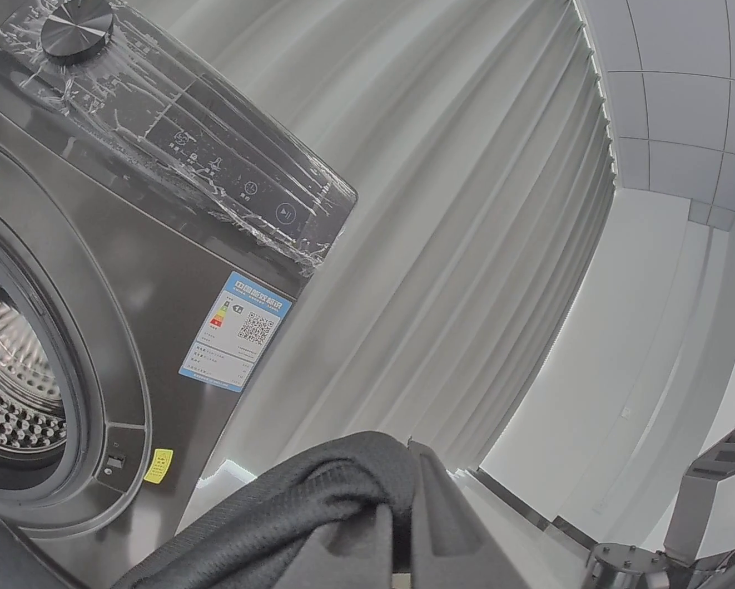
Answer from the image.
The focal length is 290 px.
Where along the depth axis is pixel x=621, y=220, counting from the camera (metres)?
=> That's 1.962 metres.
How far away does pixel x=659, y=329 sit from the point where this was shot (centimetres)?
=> Its depth is about 152.8 centimetres.
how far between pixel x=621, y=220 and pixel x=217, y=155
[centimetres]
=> About 300.9 centimetres apart.
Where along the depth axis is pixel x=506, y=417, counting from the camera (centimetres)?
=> 199.2 centimetres from the camera.
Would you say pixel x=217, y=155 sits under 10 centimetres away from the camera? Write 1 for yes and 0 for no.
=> 0
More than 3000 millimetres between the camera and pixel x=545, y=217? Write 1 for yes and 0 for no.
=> 0
